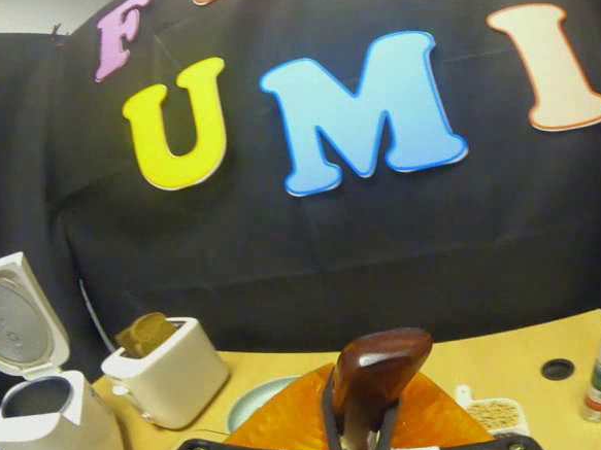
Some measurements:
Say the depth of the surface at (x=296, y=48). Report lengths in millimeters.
575
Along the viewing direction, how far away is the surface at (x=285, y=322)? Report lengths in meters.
0.695
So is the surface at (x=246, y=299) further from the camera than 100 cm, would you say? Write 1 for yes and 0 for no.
0
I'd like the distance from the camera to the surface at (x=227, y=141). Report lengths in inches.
25.9
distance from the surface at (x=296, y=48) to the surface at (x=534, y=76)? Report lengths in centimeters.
45.8
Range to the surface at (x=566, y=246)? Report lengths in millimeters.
452
